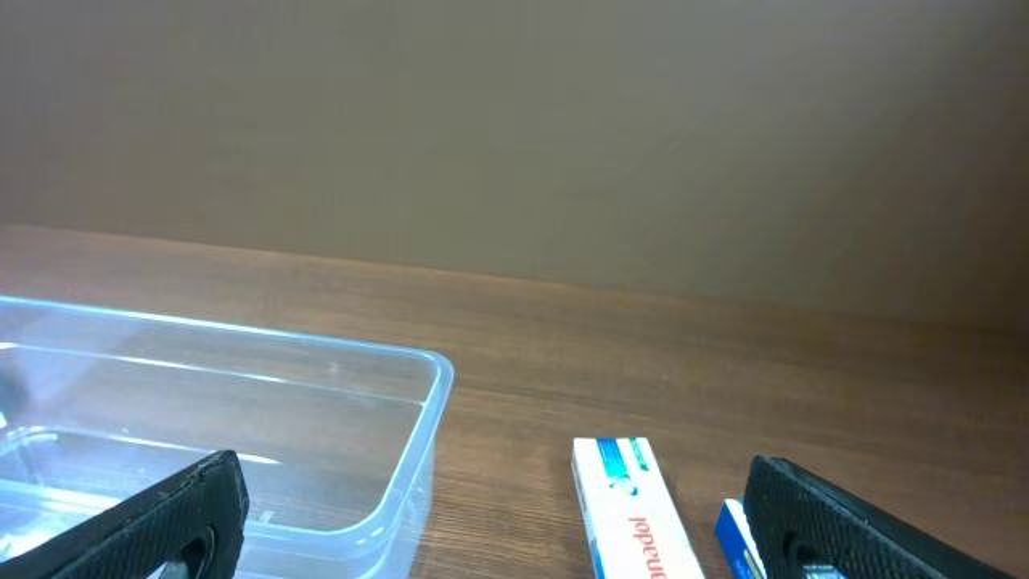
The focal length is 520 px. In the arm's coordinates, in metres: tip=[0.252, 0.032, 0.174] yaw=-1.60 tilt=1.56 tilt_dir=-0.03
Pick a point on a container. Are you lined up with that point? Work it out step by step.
Container: at (137, 391)
Where the gripper would land if lowered straight down: below the image
Gap right in the image ≈ -0.229 m
Gap up in the image ≈ 0.195 m
Image right, in the arm's axes = (cos(yaw), sin(yaw)) = (cos(-1.60), sin(-1.60)) = (-0.029, -1.000)
Image up, in the arm's axes = (-sin(yaw), cos(yaw)) = (1.000, -0.029)
Move = gap right * image right + gap up * image up = -0.229 * (-0.029, -1.000) + 0.195 * (1.000, -0.029) = (0.202, 0.223) m
New position = tip + move = (0.252, 0.032) + (0.202, 0.223) = (0.454, 0.255) m
Length of the move = sqrt(0.202^2 + 0.223^2) = 0.301 m
Lined up (within 0.02 m)? 0.301 >= 0.02, so no
